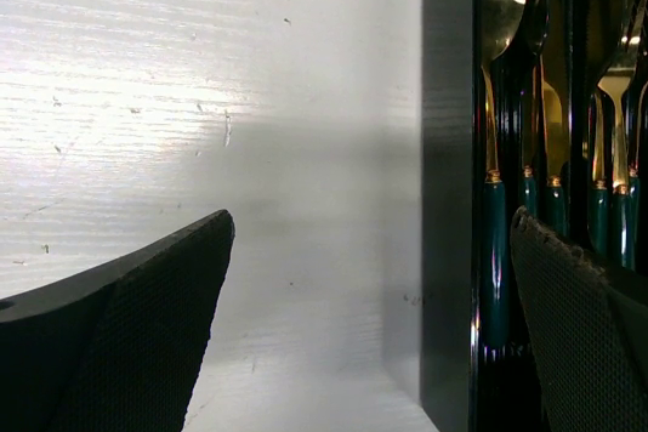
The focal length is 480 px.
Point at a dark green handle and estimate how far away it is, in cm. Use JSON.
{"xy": [494, 267], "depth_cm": 22.1}
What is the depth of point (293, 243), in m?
0.212
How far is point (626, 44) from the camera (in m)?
0.246
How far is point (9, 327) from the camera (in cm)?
6.2
